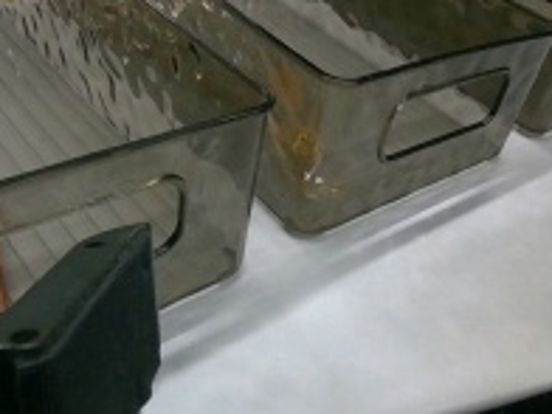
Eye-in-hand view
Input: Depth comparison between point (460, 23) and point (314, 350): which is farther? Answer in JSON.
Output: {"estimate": "point (460, 23)"}
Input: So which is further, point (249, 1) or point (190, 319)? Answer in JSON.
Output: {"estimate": "point (249, 1)"}
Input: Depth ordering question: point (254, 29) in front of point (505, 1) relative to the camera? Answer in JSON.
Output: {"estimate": true}
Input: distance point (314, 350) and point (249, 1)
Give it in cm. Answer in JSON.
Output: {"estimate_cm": 30.6}
